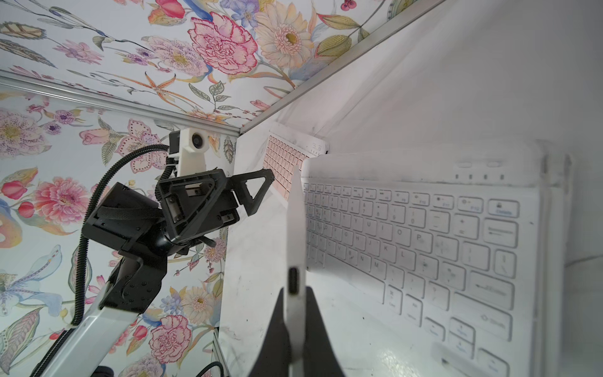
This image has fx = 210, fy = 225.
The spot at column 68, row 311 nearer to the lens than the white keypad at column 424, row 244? no
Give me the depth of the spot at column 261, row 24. ~335 mm
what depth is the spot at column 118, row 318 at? ~289 mm
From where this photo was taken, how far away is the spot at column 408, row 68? ~241 mm
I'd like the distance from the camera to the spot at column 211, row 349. ~823 mm
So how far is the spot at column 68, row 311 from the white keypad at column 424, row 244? ~954 mm
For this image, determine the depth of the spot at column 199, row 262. ~805 mm
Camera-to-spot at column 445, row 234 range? ~147 mm
